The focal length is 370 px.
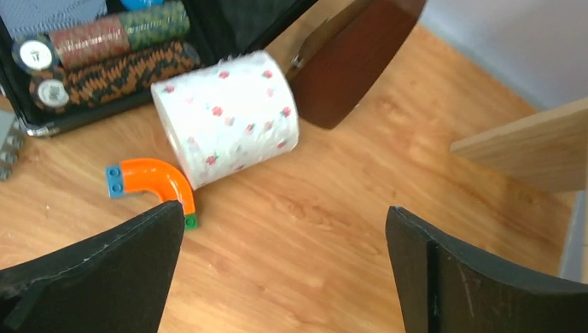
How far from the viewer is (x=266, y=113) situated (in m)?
0.347

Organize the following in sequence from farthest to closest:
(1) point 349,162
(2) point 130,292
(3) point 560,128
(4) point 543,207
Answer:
(4) point 543,207, (1) point 349,162, (3) point 560,128, (2) point 130,292

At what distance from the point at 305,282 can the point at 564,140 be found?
0.335 meters

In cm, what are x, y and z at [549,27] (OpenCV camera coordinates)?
(35.4, -19.3, 49.9)

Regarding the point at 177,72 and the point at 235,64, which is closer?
the point at 235,64

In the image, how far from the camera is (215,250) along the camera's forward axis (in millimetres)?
409

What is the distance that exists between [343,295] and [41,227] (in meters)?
0.336

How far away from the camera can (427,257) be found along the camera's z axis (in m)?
0.099

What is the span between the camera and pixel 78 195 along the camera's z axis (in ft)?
1.241

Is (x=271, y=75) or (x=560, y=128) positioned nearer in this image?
(x=271, y=75)

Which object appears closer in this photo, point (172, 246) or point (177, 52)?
point (172, 246)

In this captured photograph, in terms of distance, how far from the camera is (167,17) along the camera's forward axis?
1.287 feet

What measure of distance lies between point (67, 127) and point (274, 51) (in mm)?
253

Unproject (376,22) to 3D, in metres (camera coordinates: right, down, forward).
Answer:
(0.071, -0.124, 0.313)

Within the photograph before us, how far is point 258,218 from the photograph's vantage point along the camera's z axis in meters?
0.430

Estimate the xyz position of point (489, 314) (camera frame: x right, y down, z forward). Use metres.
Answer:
(0.036, 0.027, 0.067)

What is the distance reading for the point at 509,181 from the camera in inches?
21.74

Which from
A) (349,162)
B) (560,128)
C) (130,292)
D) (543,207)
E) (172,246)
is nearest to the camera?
(130,292)

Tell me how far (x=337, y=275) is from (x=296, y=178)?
5.07 inches

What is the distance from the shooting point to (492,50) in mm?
569

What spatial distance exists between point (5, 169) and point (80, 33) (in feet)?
0.492

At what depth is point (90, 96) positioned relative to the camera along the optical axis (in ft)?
1.196
